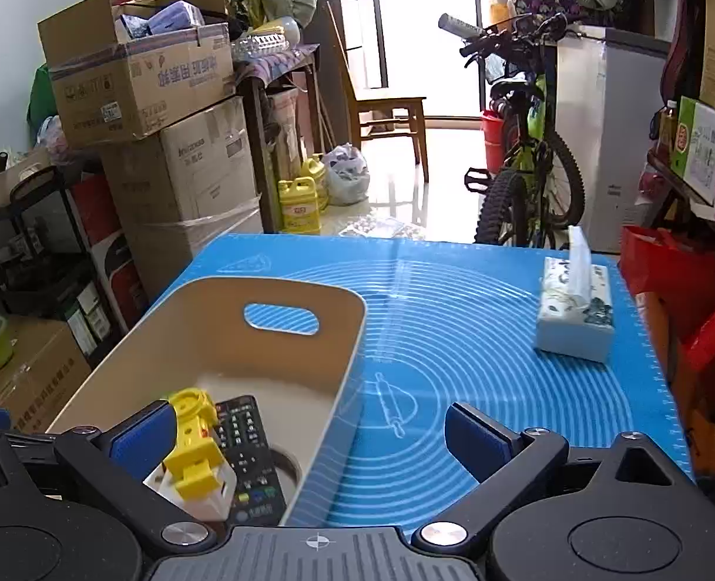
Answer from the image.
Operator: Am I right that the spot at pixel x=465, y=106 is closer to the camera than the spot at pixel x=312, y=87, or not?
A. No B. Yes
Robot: A
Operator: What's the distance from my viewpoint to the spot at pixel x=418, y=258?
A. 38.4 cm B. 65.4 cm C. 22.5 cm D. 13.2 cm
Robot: B
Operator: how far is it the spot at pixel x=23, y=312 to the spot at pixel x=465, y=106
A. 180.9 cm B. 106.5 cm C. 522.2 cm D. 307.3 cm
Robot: D
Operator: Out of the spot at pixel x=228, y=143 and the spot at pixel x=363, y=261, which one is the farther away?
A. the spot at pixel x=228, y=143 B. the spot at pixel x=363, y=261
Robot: A
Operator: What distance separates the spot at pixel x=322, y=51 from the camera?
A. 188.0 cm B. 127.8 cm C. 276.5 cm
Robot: A
